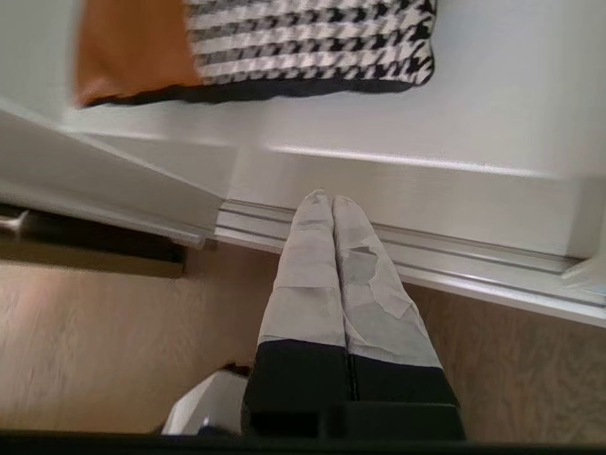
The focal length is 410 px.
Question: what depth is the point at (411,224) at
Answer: The depth is 77.5 centimetres.

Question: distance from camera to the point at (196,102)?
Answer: Around 43.7 centimetres.

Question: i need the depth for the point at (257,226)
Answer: Its depth is about 90.3 centimetres.

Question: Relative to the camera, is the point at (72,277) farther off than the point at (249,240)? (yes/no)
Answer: Yes.

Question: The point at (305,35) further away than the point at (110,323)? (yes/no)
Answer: No.

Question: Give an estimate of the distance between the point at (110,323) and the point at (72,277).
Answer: ~21.3 centimetres

